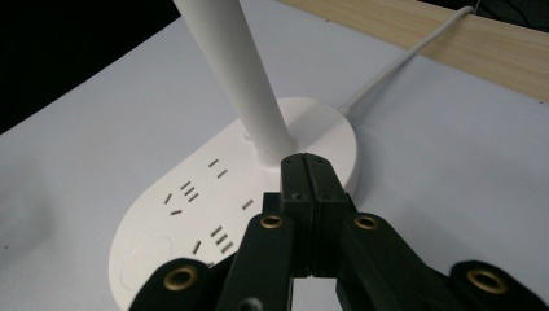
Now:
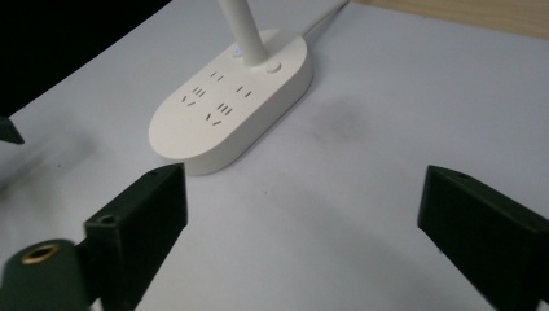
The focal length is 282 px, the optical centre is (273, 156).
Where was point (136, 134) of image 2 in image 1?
[107, 220]
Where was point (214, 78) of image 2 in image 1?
[213, 171]
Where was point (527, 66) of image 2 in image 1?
out of view
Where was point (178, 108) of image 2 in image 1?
[157, 214]
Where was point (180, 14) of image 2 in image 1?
[188, 40]
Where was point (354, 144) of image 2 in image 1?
out of view
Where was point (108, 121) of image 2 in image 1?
[77, 188]
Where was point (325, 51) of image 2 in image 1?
[379, 135]
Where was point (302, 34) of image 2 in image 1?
[347, 110]
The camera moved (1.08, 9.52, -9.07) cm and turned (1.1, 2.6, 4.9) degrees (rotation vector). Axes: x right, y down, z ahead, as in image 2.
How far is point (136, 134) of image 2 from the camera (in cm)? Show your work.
Match in image 1: (107, 220)
Lens distortion: small
With the camera's turn undone = (107, 220) rotated by (-1.1, -2.6, -4.9) degrees = (95, 243)
Disparity in y = 243 − 134 = 109 px
Pixels from centre = 243 − 156 = 87 px
Depth = (focal length × move down − pixels from centre × move ahead) / disparity = (282 × 9.52 − 87 × (-9.07)) / 109 = (2684.64 − (-789.09)) / 109 = 3473.73 / 109 = 31.9 cm
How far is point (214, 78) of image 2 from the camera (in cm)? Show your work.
Match in image 1: (213, 171)
Lens distortion: small
With the camera's turn undone = (213, 171) rotated by (-1.1, -2.6, -4.9) degrees = (201, 182)
Disparity in y = 182 − 78 = 104 px
Pixels from centre = 182 − 156 = 26 px
Depth = (focal length × move down − pixels from centre × move ahead) / disparity = (282 × 9.52 − 26 × (-9.07)) / 104 = (2684.64 − (-235.82)) / 104 = 2920.46 / 104 = 28.1 cm
